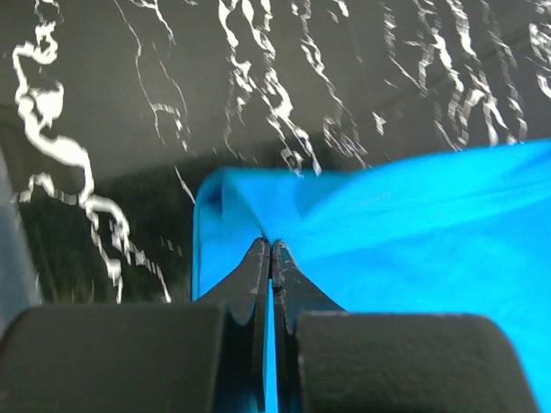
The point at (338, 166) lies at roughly 0.257 m from the camera.
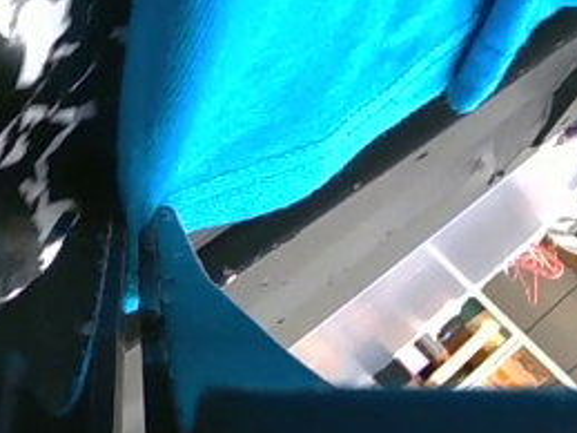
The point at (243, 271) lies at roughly 0.241 m from the camera.
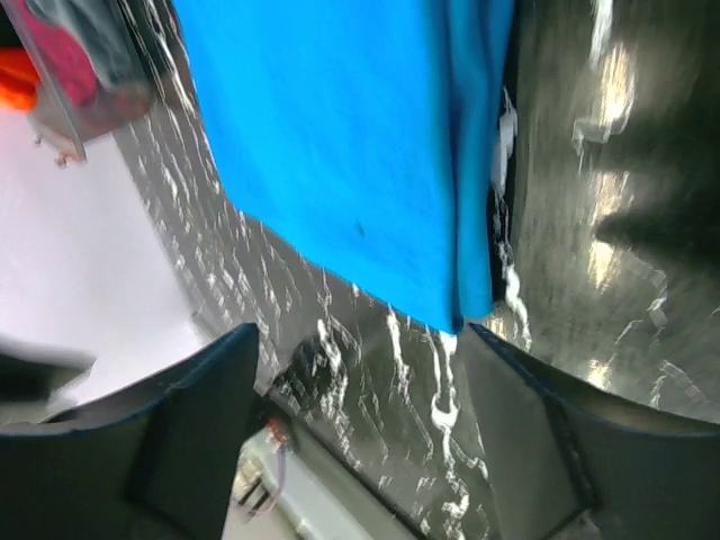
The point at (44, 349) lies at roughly 0.768 m from the camera.
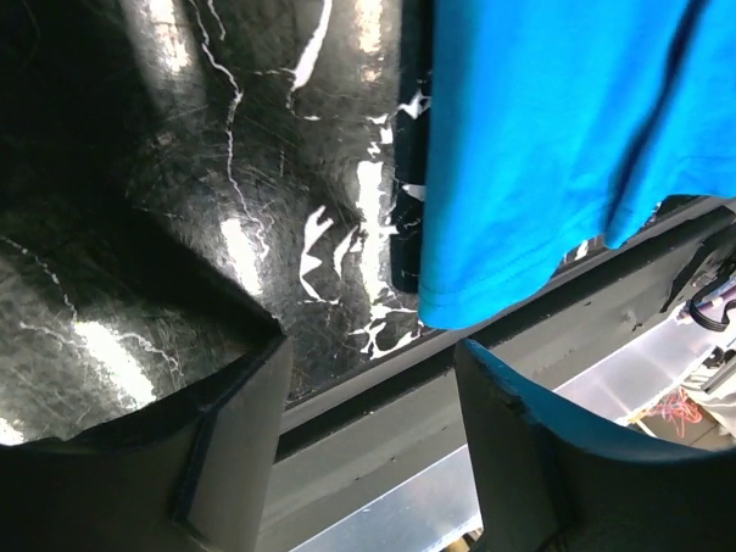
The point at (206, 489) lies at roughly 0.082 m from the camera.
